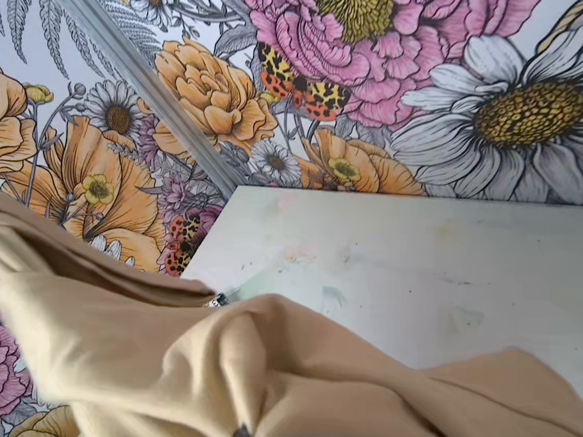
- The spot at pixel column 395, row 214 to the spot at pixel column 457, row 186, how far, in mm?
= 96
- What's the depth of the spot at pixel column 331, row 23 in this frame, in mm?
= 457
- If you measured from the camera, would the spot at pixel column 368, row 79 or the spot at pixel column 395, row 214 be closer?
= spot at pixel column 368, row 79
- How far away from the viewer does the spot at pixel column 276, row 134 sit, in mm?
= 692
